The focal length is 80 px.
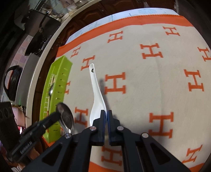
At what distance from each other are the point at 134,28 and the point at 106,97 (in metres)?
0.219

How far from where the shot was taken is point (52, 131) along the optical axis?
7.25 inches

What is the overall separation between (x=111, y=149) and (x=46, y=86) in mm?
323

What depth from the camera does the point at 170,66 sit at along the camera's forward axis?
0.112 metres

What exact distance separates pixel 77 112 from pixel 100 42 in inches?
8.56

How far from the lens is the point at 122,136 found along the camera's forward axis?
7.1 centimetres

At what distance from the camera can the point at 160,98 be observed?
11.3 centimetres

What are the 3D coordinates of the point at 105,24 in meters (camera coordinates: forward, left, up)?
(0.251, 0.000, 0.279)

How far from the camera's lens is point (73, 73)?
24.9 centimetres

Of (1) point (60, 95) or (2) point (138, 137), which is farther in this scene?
(1) point (60, 95)

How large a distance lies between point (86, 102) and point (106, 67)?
3.69 inches

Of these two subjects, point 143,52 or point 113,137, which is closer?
point 113,137

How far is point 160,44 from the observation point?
0.429 ft

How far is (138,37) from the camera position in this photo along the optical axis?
6.38 inches

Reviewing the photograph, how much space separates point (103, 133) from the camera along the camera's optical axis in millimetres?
75

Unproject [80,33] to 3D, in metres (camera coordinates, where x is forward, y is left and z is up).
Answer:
(0.352, 0.141, 0.321)

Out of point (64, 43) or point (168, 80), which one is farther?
point (64, 43)

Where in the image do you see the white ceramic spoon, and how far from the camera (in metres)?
[97,95], 0.139 metres
